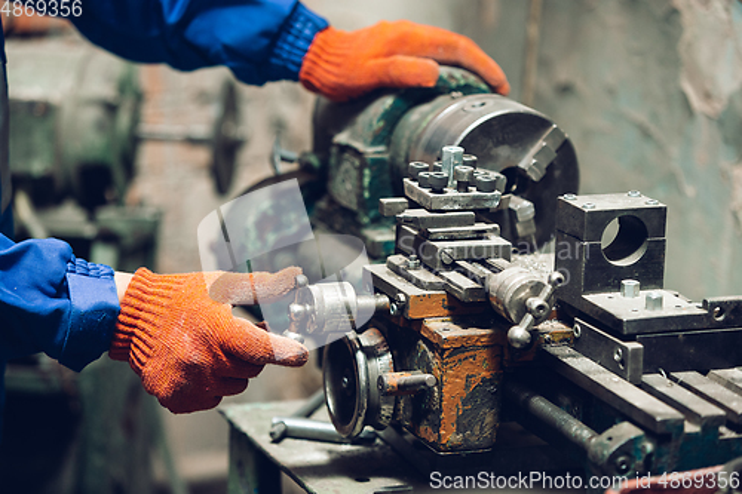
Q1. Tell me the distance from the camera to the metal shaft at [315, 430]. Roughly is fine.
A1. approximately 1.1 m

